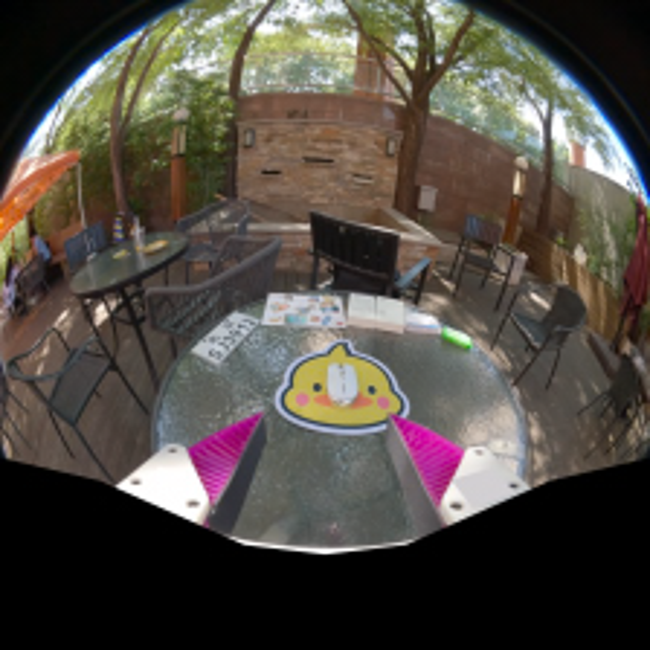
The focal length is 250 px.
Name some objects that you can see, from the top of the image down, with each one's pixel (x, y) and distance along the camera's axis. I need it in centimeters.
- wooden lamp post: [178, 137]; 213.9 cm
- black chair: [207, 230]; 213.9 cm
- black chair: [480, 242]; 356.6 cm
- black chair: [361, 256]; 113.5 cm
- colorful sticker sheet: [282, 309]; 66.7 cm
- open book: [367, 311]; 64.7 cm
- black chair: [187, 311]; 106.0 cm
- green object: [457, 338]; 60.3 cm
- white computer mouse: [343, 387]; 44.3 cm
- yellow duck mouse pad: [343, 390]; 43.7 cm
- round glass table: [306, 488]; 30.8 cm

